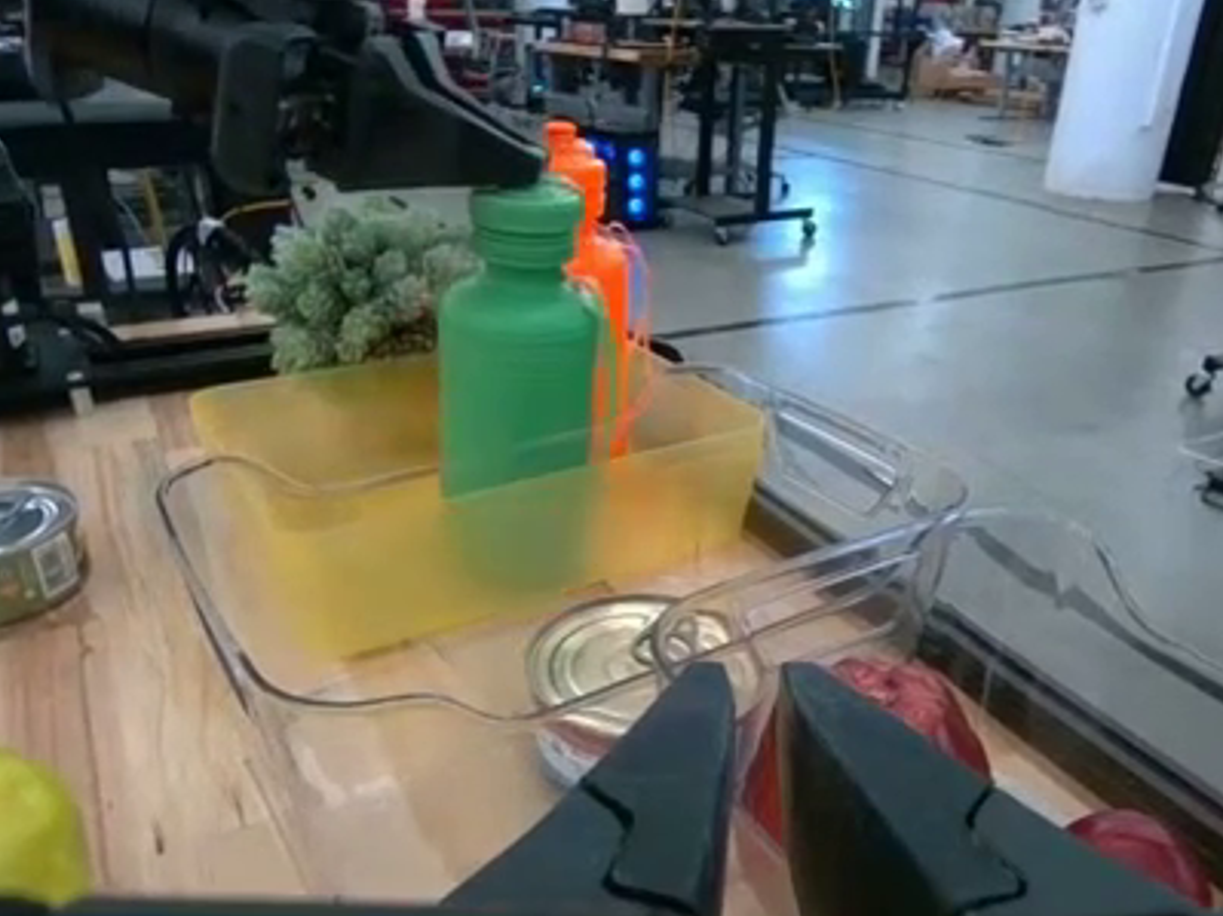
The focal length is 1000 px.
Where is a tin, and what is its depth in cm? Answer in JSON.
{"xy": [586, 654], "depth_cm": 36.3}
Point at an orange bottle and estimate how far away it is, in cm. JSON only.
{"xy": [608, 264], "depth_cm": 51.9}
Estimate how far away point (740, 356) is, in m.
3.460
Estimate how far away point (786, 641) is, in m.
0.316
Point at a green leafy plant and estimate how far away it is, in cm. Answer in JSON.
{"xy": [357, 280], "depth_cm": 55.8}
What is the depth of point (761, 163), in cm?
506.9
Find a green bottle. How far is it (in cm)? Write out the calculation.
Pixel: (519, 317)
Opposite edges: (519, 191), (525, 479)
Span in the image = sqrt((525 - 519)**2 + (479 - 191)**2) = 288 px
Real span ~ 12.3 cm
Distance from the camera = focal length * real span / span in the image = 1000 * 12.3 / 288 = 42.7 cm
